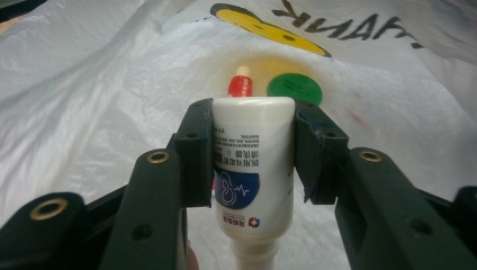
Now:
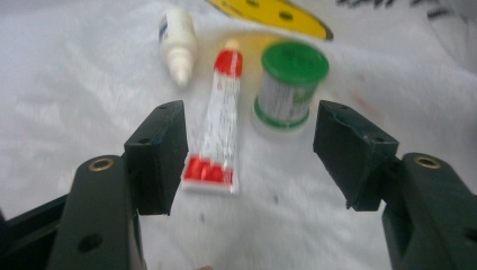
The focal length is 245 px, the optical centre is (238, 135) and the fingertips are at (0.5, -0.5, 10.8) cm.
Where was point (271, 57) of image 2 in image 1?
[275, 85]
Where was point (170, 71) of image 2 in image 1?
[190, 95]
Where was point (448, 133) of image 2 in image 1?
[433, 145]
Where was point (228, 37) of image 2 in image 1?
[239, 61]
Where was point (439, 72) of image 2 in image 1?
[428, 87]
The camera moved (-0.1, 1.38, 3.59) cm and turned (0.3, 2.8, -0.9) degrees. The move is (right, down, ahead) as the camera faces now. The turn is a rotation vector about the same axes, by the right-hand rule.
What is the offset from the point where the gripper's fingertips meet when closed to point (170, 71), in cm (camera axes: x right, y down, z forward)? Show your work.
Same point in image 1: (190, 95)
Lens distortion: small
Corrected for the turn = (190, 95) rotated by (-0.3, -2.8, 0.9) degrees = (178, 95)
Shift in y = 95 − 71 = 24 px
Pixels from centre = 95 − 135 = -40 px
Depth = (focal length × move down − pixels from centre × move ahead) ÷ shift = (245 × 1.38 − (-40) × 3.59) ÷ 24 = (338.1 − (-143.6)) ÷ 24 = 481.7 ÷ 24 = 20.1 cm
Right of the camera = (x − centre x) × depth ÷ focal length = (170 − 238) × 20.1 ÷ 245 = -5.6 cm
Down from the camera = (y − centre y) × depth ÷ focal length = (71 − 135) × 20.1 ÷ 245 = -5.3 cm
From the fingertips = (right, down, depth) − fingertips = (-5.6, -5.3, 20.1) − (0.5, -0.5, 10.8) = (-6.1, -4.8, 9.3) cm
Between the fingers? no
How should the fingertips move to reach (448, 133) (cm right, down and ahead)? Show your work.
Same point in image 1: (433, 145)
Lens distortion: small
Corrected for the turn = (433, 145) rotated by (-0.3, -2.8, 0.9) degrees = (414, 149)
Shift in x = 414 − 448 = -34 px
Pixels from centre = 414 − 238 = 176 px
Depth = (focal length × move right − pixels from centre × move ahead) ÷ shift = (245 × (-0.1) − 176 × 3.59) ÷ (-34) = (-24.5 − 631.84) ÷ (-34) = -656.34 ÷ (-34) = 19.3 cm
Right of the camera ≈ 16.7 cm
Down from the camera ≈ -0.2 cm
From the fingertips = (right, down, depth) − fingertips = (16.7, -0.2, 19.3) − (0.5, -0.5, 10.8) = (16.2, 0.3, 8.5) cm
Between the fingers? no
